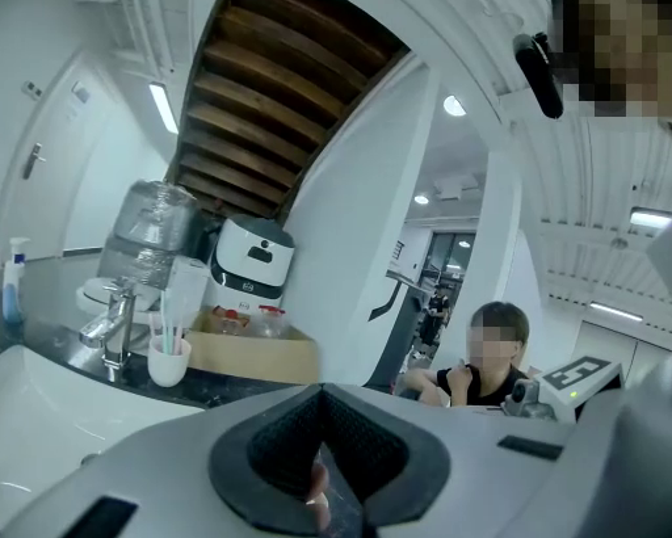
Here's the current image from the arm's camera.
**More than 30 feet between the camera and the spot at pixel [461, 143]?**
no

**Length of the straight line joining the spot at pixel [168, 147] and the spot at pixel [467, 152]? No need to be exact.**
20 feet

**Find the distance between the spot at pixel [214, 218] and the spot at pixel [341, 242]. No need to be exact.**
5 feet

